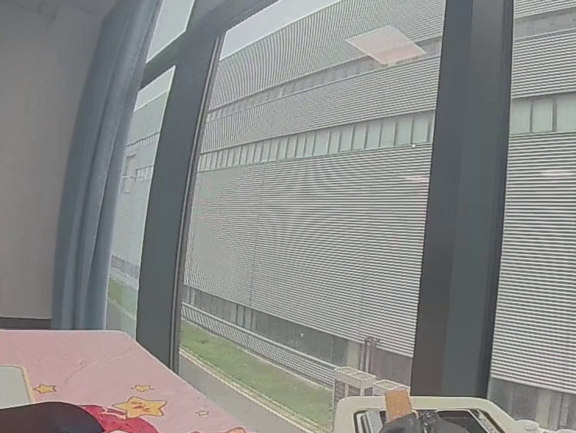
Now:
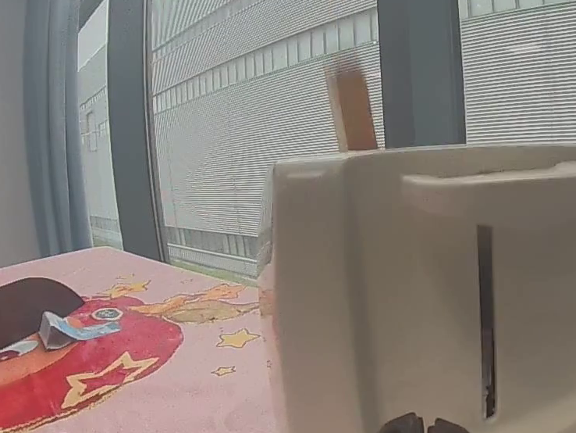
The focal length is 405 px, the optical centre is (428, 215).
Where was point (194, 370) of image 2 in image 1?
out of view
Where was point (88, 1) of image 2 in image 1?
[154, 66]
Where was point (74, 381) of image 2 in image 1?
out of view
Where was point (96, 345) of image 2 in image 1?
out of view
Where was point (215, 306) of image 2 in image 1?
out of view
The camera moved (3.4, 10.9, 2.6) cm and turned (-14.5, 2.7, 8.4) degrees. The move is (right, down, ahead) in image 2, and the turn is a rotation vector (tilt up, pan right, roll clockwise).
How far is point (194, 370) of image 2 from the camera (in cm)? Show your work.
In image 1: out of view, so can't triangulate
Estimated depth ≈ 28.9 cm
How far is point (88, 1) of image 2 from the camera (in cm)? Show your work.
In image 1: (154, 66)
Lens distortion: too large to triangulate
Estimated depth ≈ 169.8 cm
